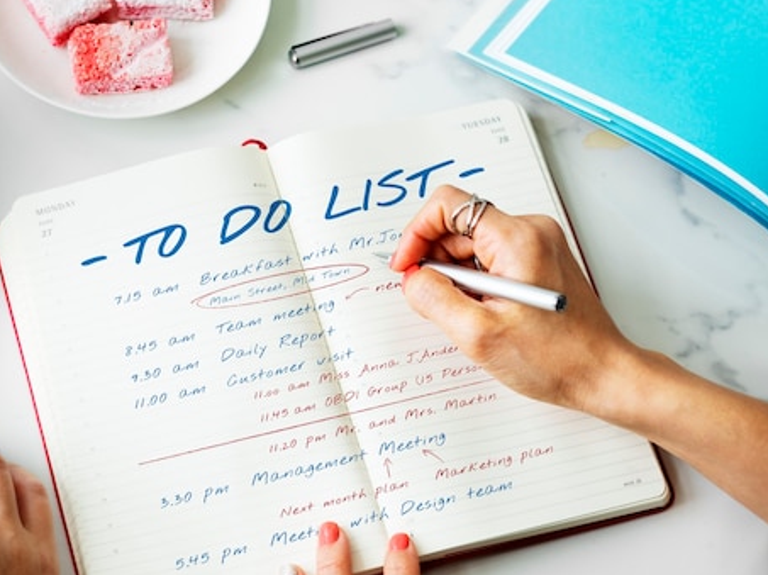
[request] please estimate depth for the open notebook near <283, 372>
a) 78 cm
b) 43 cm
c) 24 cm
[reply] a)
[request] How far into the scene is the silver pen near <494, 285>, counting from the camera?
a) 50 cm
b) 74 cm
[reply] b)
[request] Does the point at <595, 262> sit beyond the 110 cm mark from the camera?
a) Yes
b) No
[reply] b)
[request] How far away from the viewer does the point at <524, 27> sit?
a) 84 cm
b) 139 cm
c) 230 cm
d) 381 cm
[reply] a)
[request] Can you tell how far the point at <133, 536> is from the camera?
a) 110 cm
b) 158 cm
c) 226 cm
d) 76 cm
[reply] d)
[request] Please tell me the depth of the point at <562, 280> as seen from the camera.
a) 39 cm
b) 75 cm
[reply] b)
